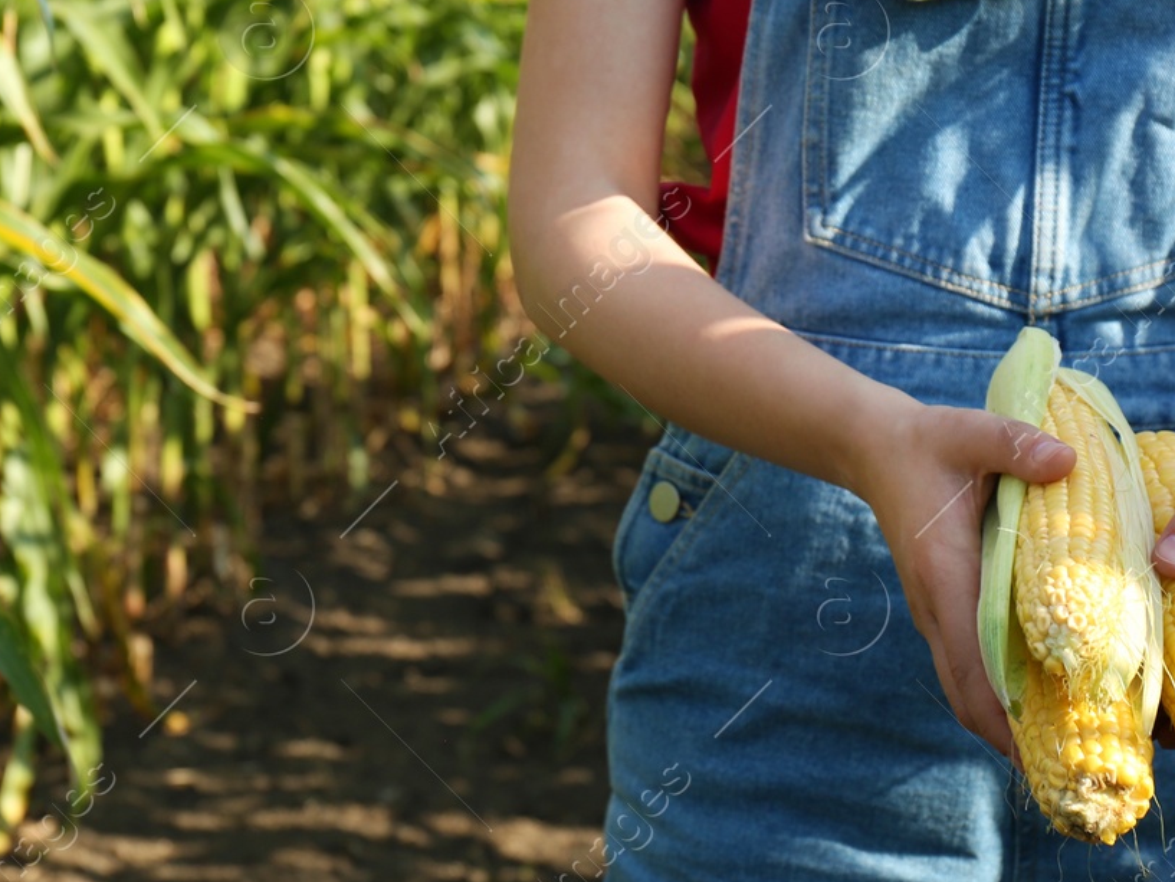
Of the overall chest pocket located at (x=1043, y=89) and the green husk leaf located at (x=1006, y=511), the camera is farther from the overall chest pocket.
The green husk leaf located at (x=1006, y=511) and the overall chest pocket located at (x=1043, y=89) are 22.7 cm apart.
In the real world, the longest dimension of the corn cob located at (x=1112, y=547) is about 17.5 cm.
